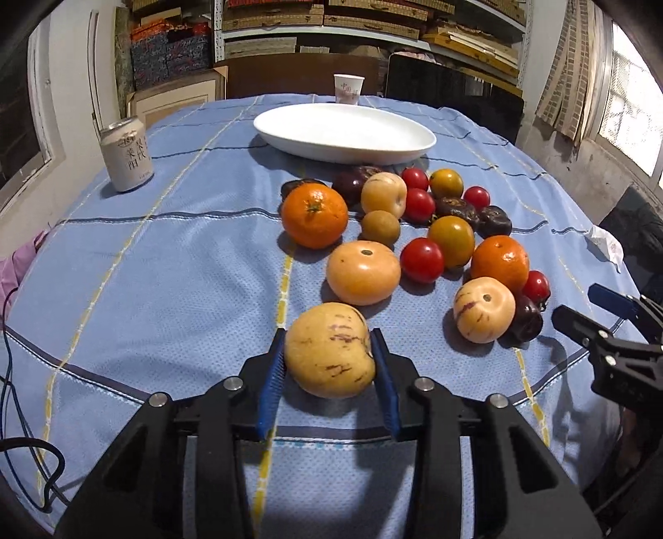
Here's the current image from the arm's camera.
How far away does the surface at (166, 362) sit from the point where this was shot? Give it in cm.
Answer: Around 11.6 centimeters
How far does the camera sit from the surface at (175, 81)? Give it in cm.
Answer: Around 91.9 centimeters
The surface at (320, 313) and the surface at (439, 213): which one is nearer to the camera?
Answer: The surface at (320, 313)
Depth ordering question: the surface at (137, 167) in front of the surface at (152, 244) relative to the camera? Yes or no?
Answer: No
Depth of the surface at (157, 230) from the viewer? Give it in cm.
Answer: Around 19.1 centimeters
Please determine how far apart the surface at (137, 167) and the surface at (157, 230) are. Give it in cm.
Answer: Around 12.8 centimeters
